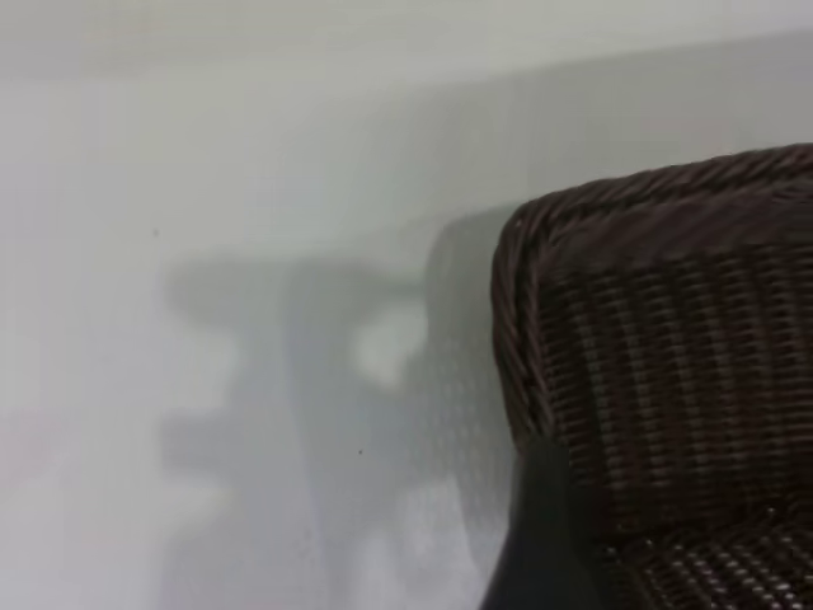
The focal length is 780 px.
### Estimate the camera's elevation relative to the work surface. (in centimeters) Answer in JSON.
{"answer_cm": 36.8}

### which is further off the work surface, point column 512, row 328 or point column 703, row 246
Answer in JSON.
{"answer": "point column 512, row 328"}

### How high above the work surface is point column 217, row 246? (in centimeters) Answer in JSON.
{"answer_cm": 0.0}

